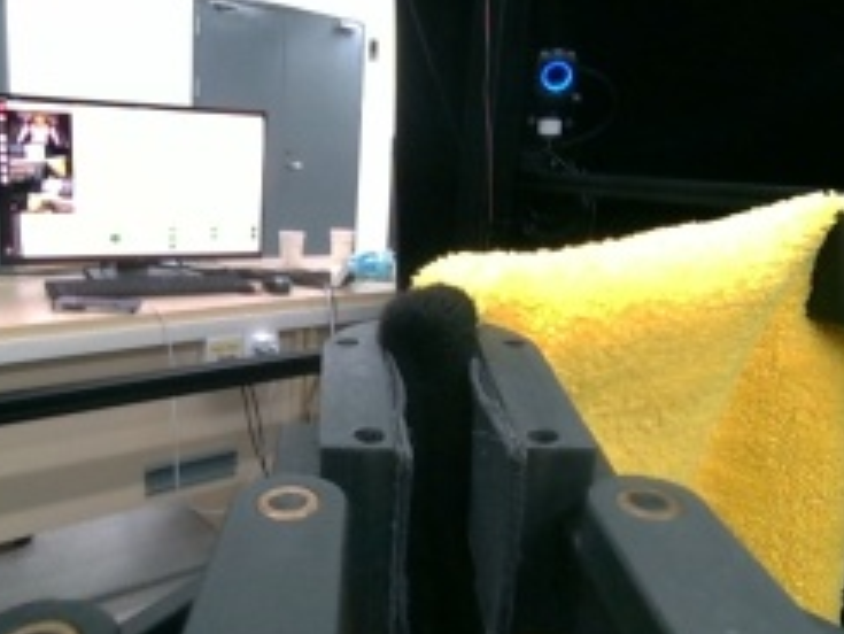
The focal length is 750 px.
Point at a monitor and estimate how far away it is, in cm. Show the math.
Location: (125, 180)
Opposite edges: (129, 105), (129, 263)
Span in the image = 263 - 105 = 158 px
Actual span ~ 35.3 cm
Distance from the camera = focal length * actual span / span in the image = 750 * 35.3 / 158 = 167.6 cm
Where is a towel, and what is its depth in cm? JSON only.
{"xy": [714, 384], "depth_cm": 16.5}
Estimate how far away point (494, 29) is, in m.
1.356
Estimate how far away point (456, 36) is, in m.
1.379
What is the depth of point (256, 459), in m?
1.677
